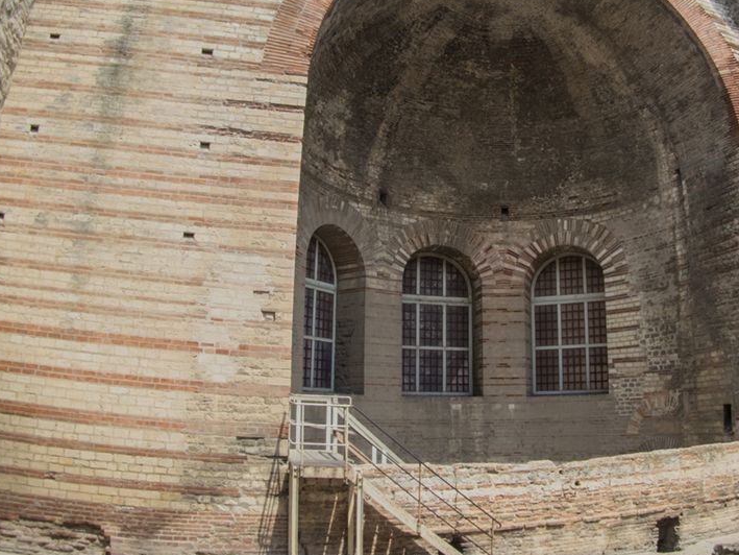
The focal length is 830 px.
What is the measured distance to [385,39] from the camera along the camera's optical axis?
1362cm

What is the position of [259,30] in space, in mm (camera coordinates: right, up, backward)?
(-1372, 3067, -10251)

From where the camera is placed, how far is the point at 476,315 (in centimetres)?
1462

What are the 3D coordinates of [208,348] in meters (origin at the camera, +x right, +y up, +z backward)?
(-1.71, -0.75, -9.22)

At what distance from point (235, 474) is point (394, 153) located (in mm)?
6990

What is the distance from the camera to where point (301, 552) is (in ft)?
29.7

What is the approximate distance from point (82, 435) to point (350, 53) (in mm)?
7215

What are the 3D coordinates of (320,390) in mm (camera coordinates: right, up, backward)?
(-749, -1759, -13372)

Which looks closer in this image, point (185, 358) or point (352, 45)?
point (185, 358)

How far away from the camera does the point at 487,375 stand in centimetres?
1416

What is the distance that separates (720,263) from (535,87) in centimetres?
464

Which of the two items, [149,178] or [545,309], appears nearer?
[149,178]

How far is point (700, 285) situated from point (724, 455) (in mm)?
2893

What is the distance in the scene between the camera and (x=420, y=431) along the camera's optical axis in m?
13.6

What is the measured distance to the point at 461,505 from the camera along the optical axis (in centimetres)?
939

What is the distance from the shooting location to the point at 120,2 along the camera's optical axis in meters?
10.2

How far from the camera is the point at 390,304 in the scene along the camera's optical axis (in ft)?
45.3

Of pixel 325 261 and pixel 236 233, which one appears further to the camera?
pixel 325 261

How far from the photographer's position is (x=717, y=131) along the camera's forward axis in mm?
12470

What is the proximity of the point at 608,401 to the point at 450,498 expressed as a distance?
5.32 metres

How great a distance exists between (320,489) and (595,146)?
833cm
